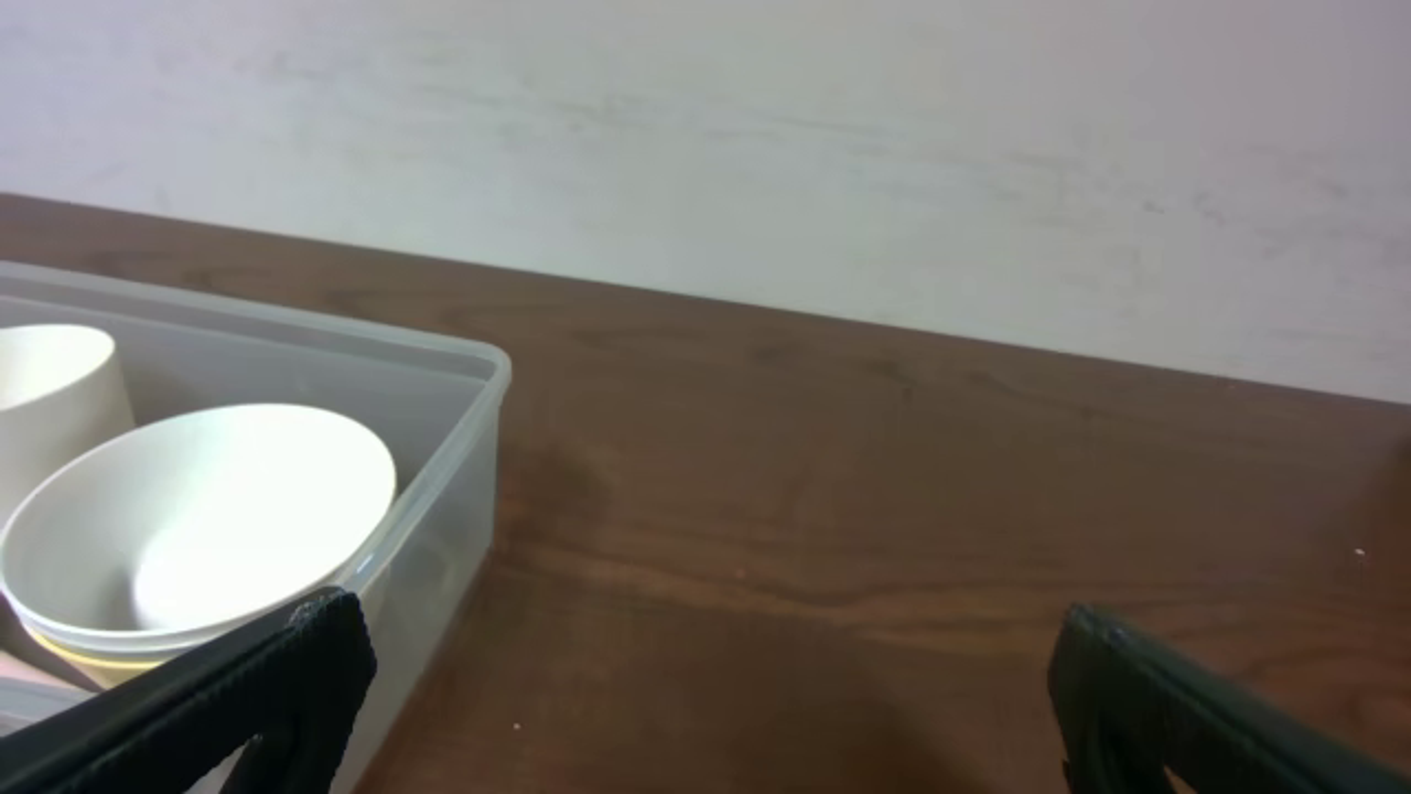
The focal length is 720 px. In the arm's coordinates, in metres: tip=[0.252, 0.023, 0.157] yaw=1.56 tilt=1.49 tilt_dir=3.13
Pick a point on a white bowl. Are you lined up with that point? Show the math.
White bowl: at (208, 517)
Spot straight below the gripper: below the image
Gap right in the image ≈ -0.185 m
Gap up in the image ≈ 0.149 m
Image right, in the arm's axes = (cos(yaw), sin(yaw)) = (cos(1.56), sin(1.56)) = (0.011, 1.000)
Image up, in the arm's axes = (-sin(yaw), cos(yaw)) = (-1.000, 0.011)
Move = gap right * image right + gap up * image up = -0.185 * (0.011, 1.000) + 0.149 * (-1.000, 0.011) = (-0.151, -0.183) m
Target = tip + move = (0.252, 0.023) + (-0.151, -0.183) = (0.101, -0.160) m
Distance to move = sqrt((-0.151)^2 + (-0.183)^2) = 0.237 m
Lined up (within 0.02 m)? 0.237 >= 0.02, so no
